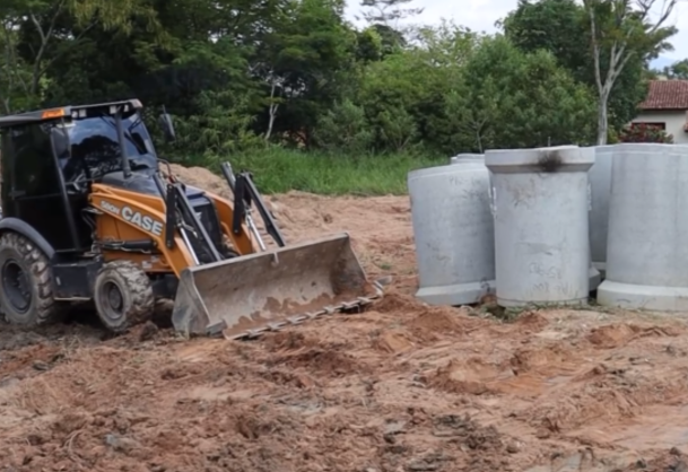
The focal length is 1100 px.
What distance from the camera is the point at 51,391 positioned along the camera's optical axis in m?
7.86

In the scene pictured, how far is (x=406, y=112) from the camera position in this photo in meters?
30.7

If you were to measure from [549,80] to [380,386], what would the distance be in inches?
901

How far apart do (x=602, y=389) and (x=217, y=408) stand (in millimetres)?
2407

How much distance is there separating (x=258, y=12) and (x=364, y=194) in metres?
6.35

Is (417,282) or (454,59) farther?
(454,59)

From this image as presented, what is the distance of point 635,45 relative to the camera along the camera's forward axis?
28.5m

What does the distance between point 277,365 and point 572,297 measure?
9.00 feet

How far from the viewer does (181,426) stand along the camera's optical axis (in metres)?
6.59

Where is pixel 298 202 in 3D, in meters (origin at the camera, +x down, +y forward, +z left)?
(-0.64, 21.13, 0.87)

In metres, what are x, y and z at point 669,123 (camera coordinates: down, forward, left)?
(-5.80, 56.48, -16.79)

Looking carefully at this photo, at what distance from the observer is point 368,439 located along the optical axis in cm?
608

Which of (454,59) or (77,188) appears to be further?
(454,59)

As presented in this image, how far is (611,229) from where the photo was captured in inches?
367

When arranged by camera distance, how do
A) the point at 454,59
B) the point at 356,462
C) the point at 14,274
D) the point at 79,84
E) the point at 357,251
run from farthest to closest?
1. the point at 454,59
2. the point at 79,84
3. the point at 357,251
4. the point at 14,274
5. the point at 356,462

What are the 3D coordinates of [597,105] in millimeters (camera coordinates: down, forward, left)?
(-3544, 29748, -6873)

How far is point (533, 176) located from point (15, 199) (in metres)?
4.87

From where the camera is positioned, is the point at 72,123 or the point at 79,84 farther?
the point at 79,84

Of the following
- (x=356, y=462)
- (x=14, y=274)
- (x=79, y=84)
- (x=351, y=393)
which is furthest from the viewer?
(x=79, y=84)

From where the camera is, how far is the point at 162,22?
82.9 ft

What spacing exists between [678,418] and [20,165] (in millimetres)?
6634

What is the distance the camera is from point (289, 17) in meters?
27.3

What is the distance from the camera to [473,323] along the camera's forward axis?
361 inches
